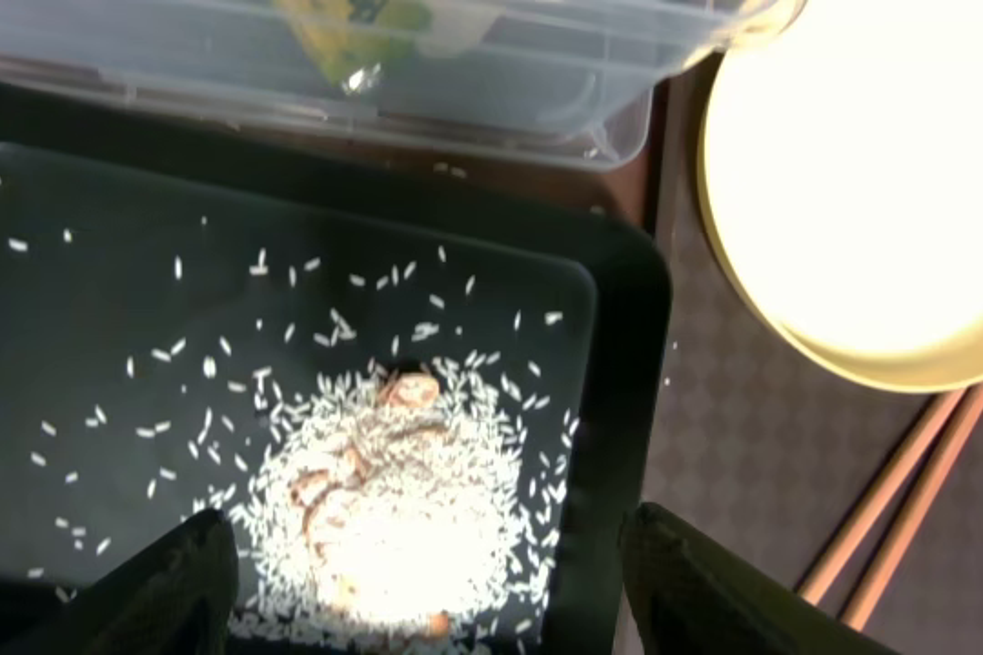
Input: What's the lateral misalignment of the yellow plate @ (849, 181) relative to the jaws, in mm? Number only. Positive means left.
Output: -191
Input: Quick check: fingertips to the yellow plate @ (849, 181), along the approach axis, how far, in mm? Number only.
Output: 194
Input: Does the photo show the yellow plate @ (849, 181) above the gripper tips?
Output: yes
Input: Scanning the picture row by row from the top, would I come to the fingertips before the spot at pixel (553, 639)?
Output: yes
